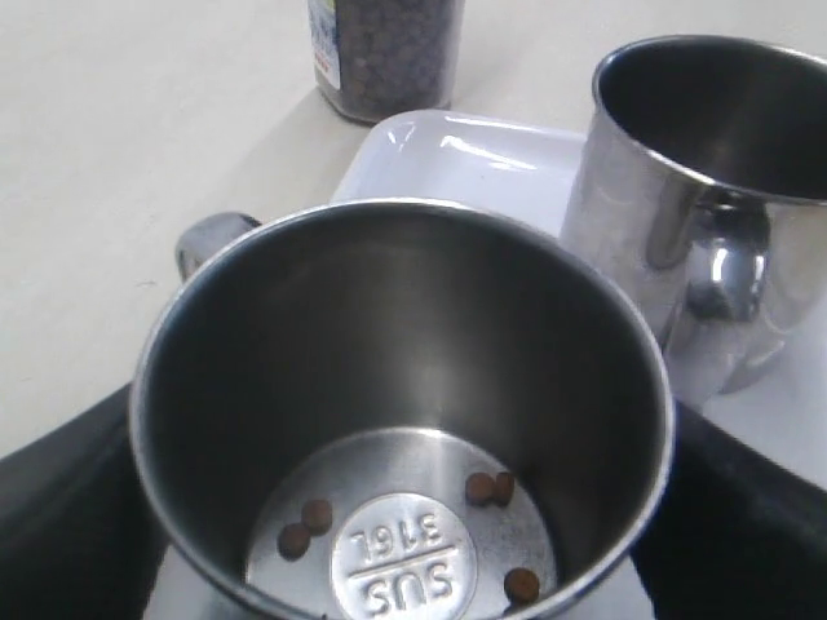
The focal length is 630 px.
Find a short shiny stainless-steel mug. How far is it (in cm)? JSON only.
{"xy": [402, 389], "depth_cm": 10.7}
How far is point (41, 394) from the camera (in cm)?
17.7
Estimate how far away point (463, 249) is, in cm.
11.3
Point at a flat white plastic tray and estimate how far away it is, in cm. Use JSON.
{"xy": [478, 147], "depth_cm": 28.3}
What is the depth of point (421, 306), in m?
0.122
